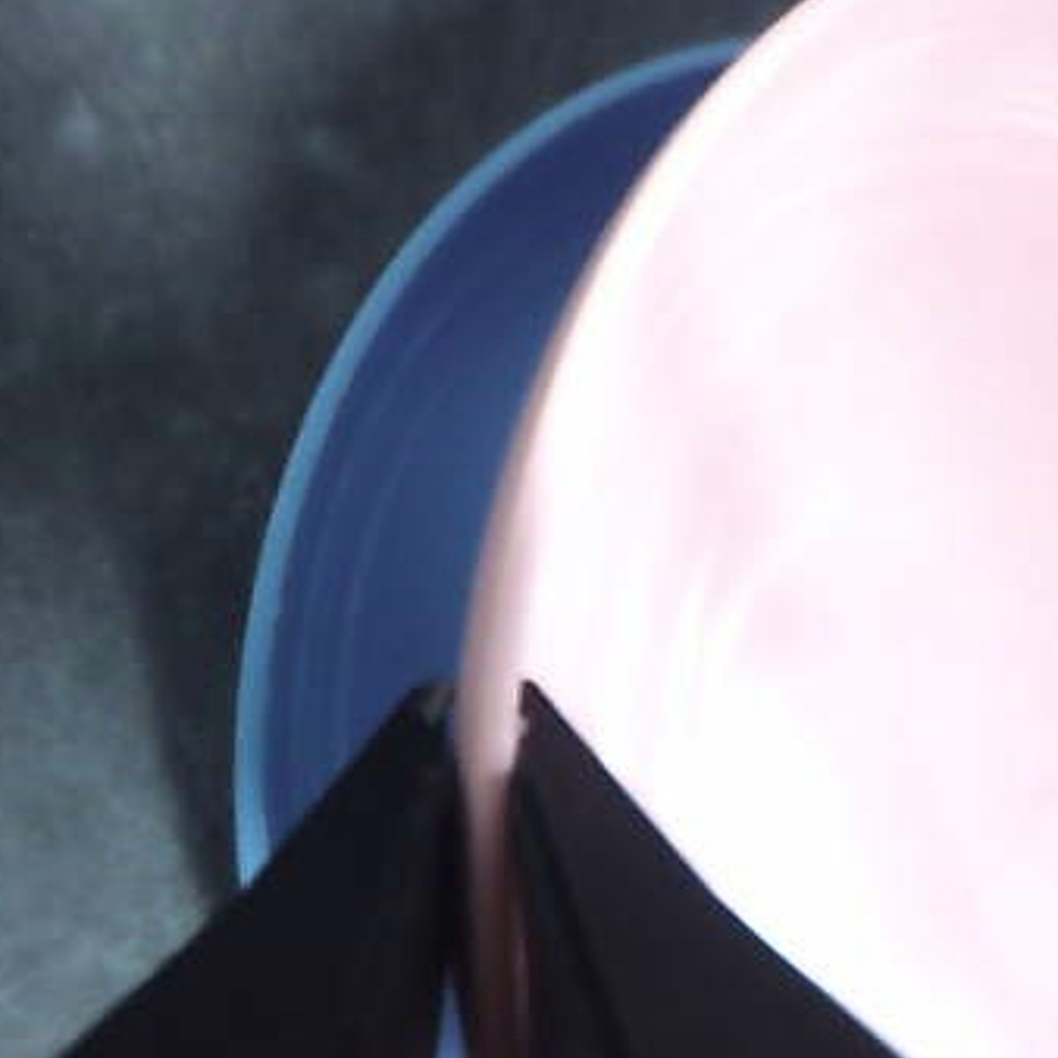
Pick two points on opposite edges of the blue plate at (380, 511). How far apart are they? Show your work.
True span ≈ 10.5 cm
Edge pixels: (238, 855), (585, 91)
Apparent span = √((585 − 238)² + (855 − 91)²) = 839 px
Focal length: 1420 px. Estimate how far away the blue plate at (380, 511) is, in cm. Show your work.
Distance = focal length × true span ÷ apparent span = 1420 × 10.5 ÷ 839 = 17.8 cm
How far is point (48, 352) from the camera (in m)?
0.182
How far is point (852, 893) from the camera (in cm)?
14.5
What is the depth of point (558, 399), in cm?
10.8
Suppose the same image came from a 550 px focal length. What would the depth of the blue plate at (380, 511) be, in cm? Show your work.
Distance = focal length × true span ÷ apparent span = 550 × 10.5 ÷ 839 = 6.9 cm
